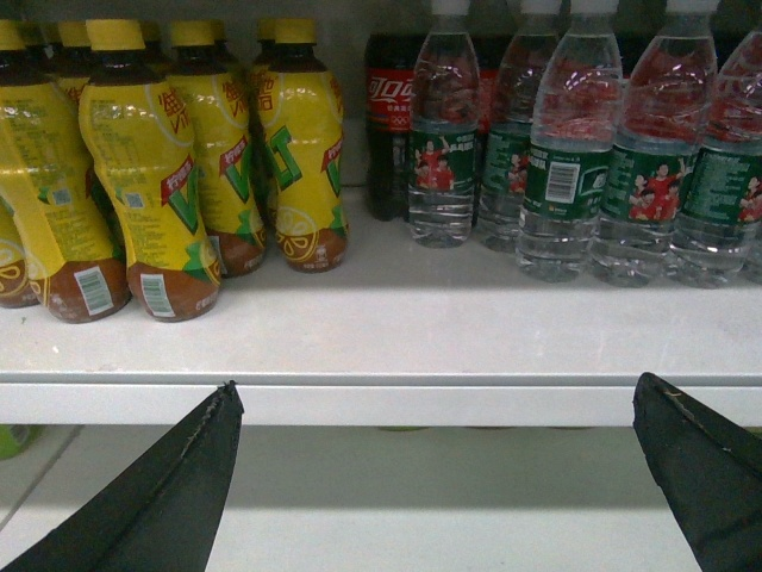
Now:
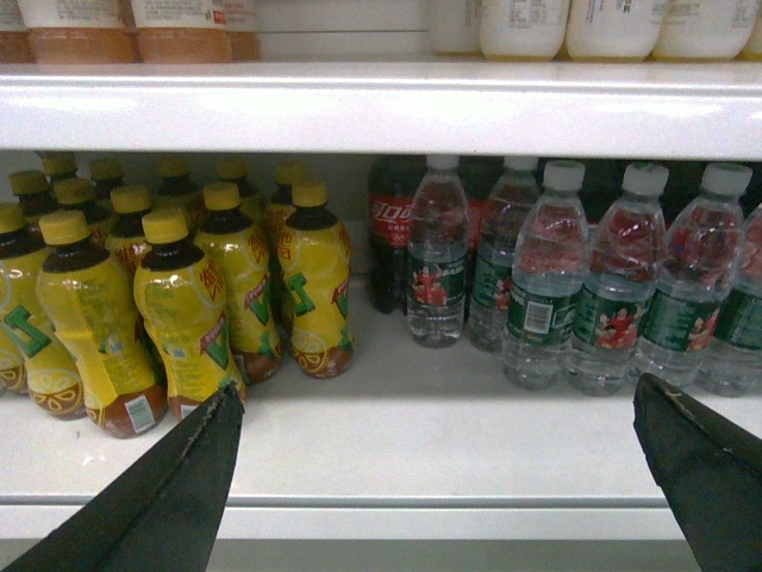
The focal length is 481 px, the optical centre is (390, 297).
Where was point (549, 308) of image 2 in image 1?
[576, 168]
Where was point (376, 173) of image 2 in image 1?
[374, 49]
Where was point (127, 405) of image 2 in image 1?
[78, 276]
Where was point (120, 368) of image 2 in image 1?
[68, 227]
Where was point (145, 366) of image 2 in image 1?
[101, 233]
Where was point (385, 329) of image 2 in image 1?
[384, 233]
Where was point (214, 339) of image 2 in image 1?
[179, 187]
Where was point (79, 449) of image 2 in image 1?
[22, 333]
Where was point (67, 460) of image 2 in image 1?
[6, 342]
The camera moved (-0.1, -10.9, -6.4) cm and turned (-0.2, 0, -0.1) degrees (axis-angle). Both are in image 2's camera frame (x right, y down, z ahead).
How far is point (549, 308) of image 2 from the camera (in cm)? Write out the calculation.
Match in image 1: (576, 168)
Lens distortion: small
With the camera's turn undone = (576, 168) rotated by (0.2, 0, 0.1) degrees = (576, 167)
Shift in y = 167 - 308 = -141 px
Pixels from centre = 167 - 297 = -130 px
Depth = (focal length × move down - pixels from centre × move ahead) / shift = (481 × (-10.9) - (-130) × (-6.4)) / (-141) = (-5242.9 - 832) / (-141) = -6074.9 / (-141) = 43.1 cm
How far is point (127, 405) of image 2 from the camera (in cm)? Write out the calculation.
Match in image 1: (78, 276)
Lens distortion: small
With the camera's turn undone = (78, 276) rotated by (0.2, 0, 0.1) degrees = (78, 274)
Shift in y = 274 - 405 = -131 px
Pixels from centre = 274 - 297 = -23 px
Depth = (focal length × move down - pixels from centre × move ahead) / shift = (481 × (-10.9) - (-23) × (-6.4)) / (-131) = (-5242.9 - 147.2) / (-131) = -5390.1 / (-131) = 41.1 cm
